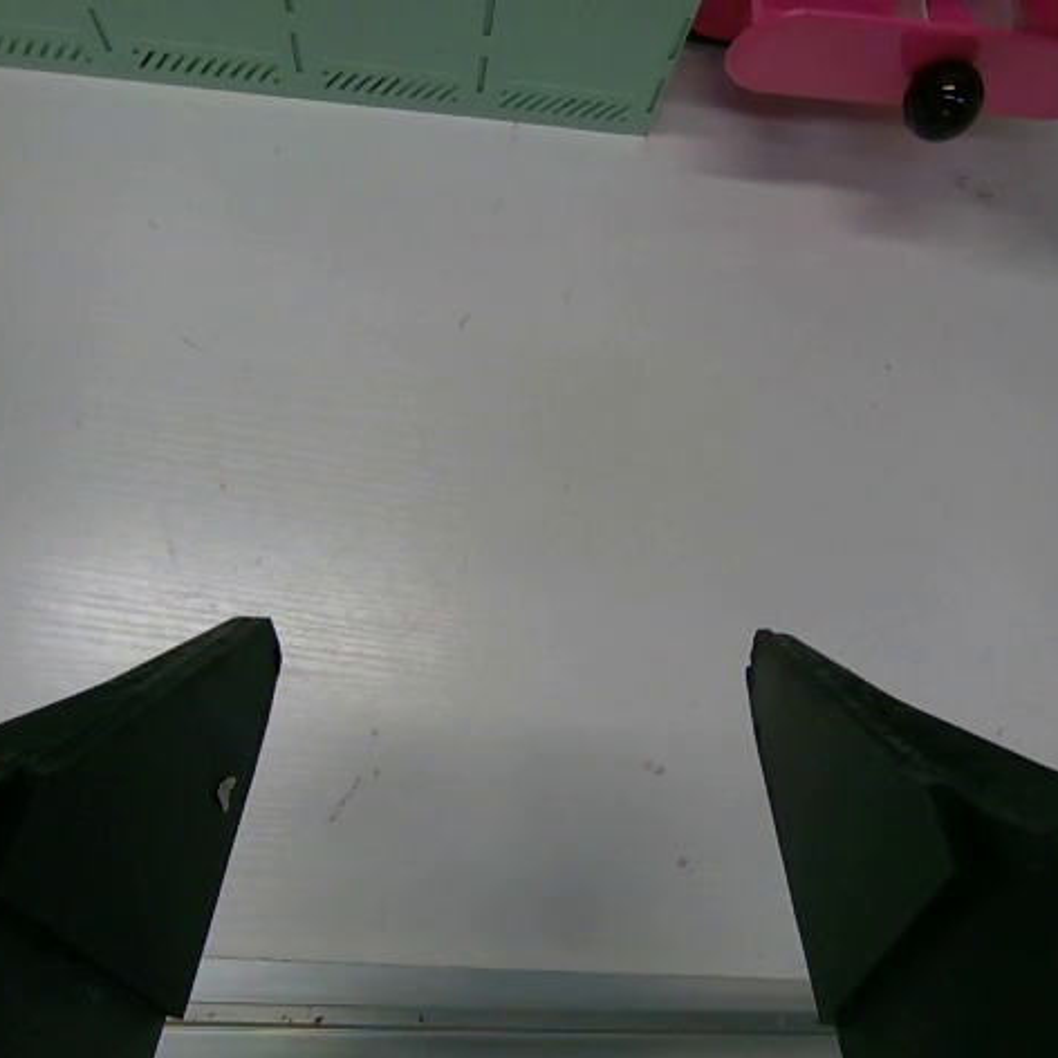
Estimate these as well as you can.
- The round black knob less wide than 6 cm?
a) No
b) Yes
- b)
- Give me the depth of the round black knob.
a) 34.6 cm
b) 61.0 cm
- a)
